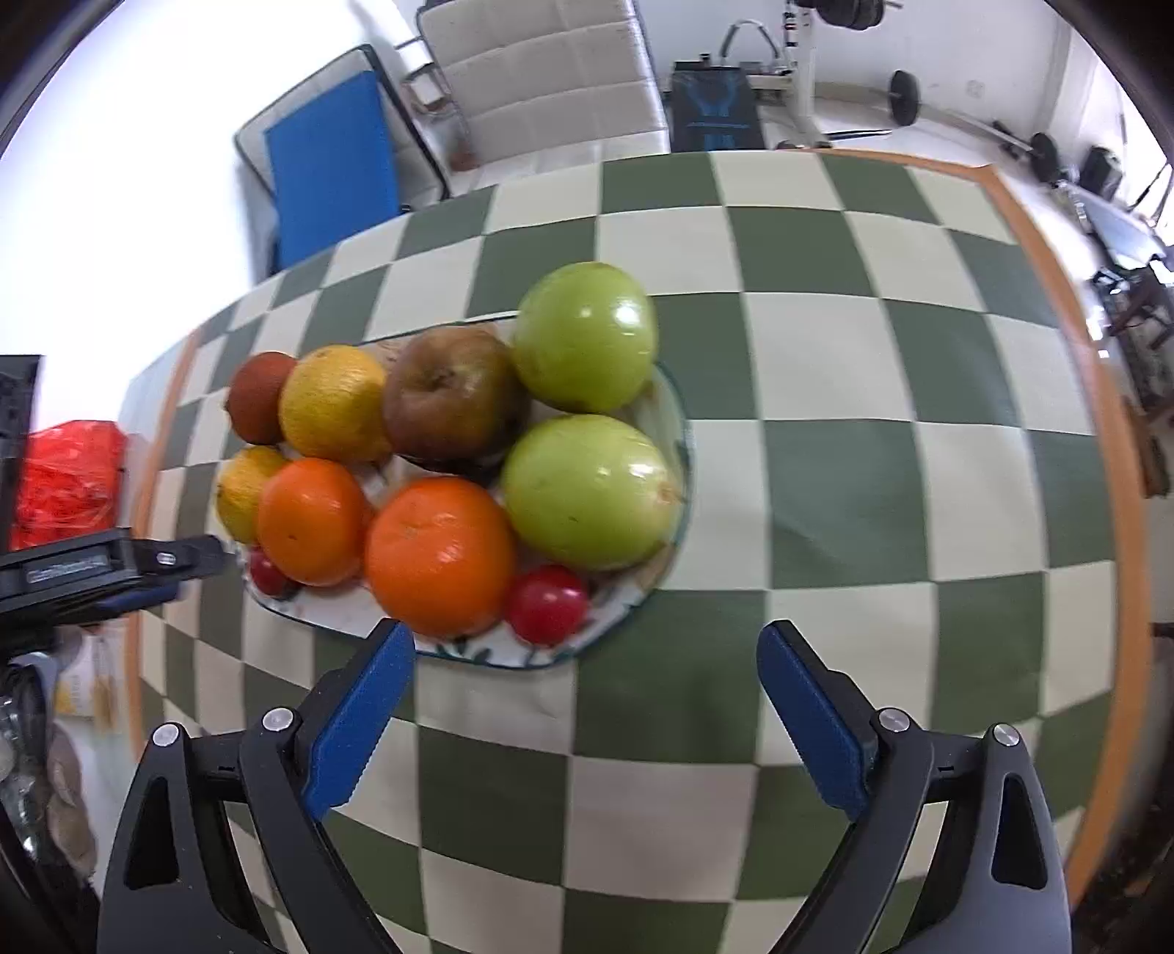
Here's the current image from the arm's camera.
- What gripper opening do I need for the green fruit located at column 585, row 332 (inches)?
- 2.0 in
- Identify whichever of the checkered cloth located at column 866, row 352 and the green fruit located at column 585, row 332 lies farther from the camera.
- The checkered cloth
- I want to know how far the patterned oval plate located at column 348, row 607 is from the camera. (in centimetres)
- 19.7 cm
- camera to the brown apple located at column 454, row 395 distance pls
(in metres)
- 0.159 m
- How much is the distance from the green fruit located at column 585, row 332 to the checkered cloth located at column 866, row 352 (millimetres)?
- 147 mm
